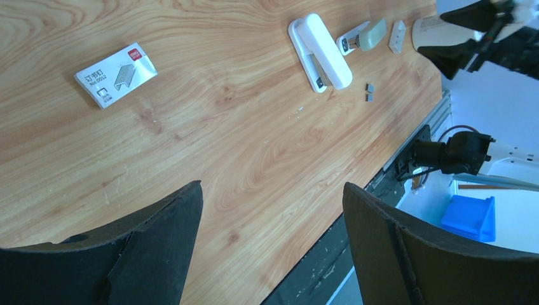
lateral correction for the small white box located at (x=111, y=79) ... Left.
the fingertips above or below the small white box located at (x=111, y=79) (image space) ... Below.
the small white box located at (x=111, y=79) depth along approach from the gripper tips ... 102 millimeters.
